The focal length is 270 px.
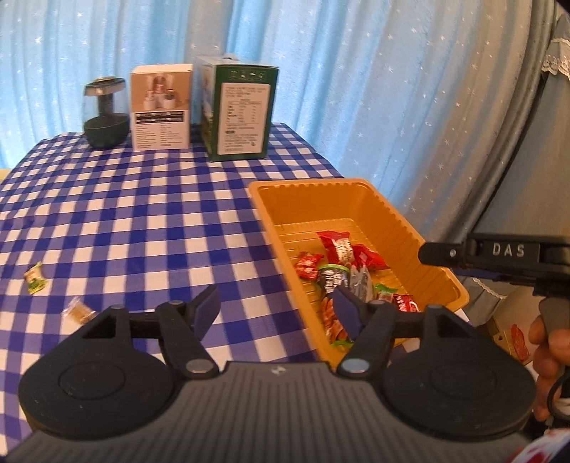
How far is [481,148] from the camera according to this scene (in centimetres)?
84.4

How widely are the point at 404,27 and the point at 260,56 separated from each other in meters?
0.483

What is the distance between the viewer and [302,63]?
693 mm

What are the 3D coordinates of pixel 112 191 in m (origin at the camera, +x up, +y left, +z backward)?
(0.061, 0.293, -0.407)

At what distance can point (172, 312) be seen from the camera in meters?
0.089

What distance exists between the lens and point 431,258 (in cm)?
19.0

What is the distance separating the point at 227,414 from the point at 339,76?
904 millimetres

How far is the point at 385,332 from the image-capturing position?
0.245ft

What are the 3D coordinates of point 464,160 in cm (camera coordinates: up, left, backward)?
(28.3, -81.4, -93.1)

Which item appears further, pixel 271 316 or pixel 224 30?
pixel 224 30

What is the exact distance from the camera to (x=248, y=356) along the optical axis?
9.77 inches

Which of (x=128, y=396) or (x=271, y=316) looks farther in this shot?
(x=271, y=316)

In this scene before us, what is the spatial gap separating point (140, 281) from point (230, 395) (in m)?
0.288

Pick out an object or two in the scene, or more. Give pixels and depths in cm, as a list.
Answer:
- checked cloth (142,221): 36.7 cm

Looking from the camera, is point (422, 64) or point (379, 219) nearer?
point (379, 219)

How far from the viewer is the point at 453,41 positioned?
2.079 feet

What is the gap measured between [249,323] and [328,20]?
0.870 metres

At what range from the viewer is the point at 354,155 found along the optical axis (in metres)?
0.930
